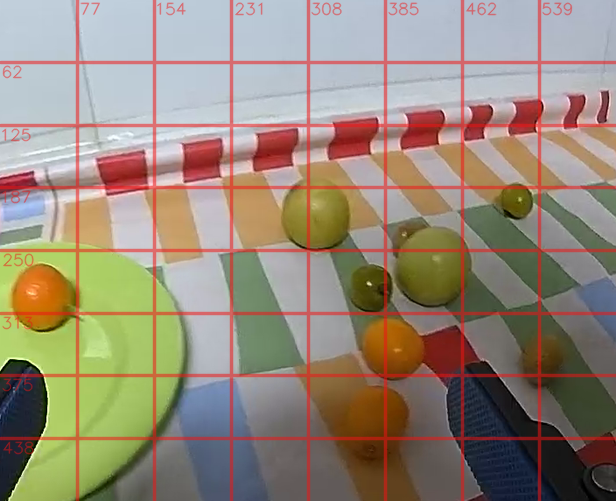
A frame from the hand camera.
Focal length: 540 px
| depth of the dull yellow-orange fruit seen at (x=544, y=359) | 279 mm |
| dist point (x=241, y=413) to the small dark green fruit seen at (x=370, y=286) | 111 mm |
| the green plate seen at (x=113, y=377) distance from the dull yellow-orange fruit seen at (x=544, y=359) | 242 mm |
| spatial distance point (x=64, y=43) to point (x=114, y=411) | 296 mm |
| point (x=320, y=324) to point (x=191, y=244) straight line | 125 mm |
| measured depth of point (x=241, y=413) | 275 mm |
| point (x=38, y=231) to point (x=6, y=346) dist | 140 mm |
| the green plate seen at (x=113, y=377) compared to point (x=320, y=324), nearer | the green plate seen at (x=113, y=377) |
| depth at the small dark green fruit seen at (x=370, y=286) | 328 mm |
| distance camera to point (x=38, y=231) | 407 mm |
